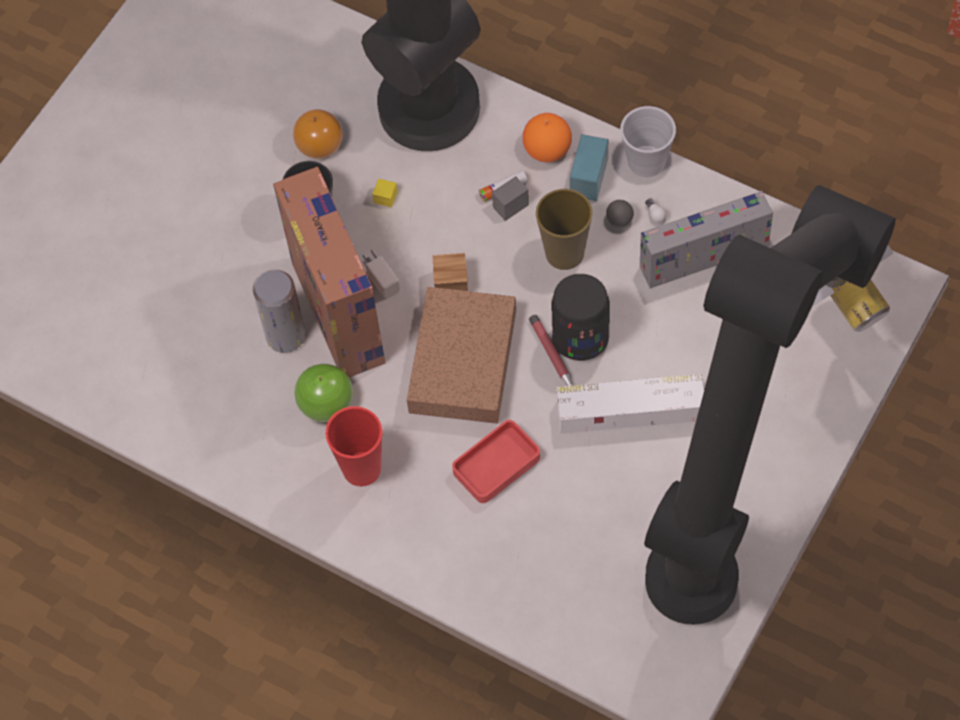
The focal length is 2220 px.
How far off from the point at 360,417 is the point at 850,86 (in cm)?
169.8

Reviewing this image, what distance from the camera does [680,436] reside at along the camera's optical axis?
9.182 feet

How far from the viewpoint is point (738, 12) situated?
418.6 centimetres

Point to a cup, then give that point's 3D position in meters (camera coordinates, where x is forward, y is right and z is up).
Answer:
(356, 444), at (2.787, -0.155, -0.106)

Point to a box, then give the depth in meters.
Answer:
(629,403), 2.778 meters

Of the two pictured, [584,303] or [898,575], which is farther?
[898,575]

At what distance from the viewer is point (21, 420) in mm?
3857

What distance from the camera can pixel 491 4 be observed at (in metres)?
4.22

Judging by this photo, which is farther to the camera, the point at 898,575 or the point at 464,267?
the point at 898,575

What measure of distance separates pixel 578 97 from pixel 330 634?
112.9 centimetres

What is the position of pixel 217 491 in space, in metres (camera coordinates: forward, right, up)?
(2.792, -0.329, -0.165)

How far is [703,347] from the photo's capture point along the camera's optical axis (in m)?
2.85

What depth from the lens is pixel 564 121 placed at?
2.96m

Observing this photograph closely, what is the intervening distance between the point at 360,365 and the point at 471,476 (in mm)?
207

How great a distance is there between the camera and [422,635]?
3.64 m

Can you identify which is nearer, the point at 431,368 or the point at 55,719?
the point at 431,368

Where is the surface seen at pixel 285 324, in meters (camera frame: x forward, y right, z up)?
(2.808, -0.245, 0.045)

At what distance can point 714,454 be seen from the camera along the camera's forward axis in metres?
2.41

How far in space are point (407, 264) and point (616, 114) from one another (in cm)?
125.6
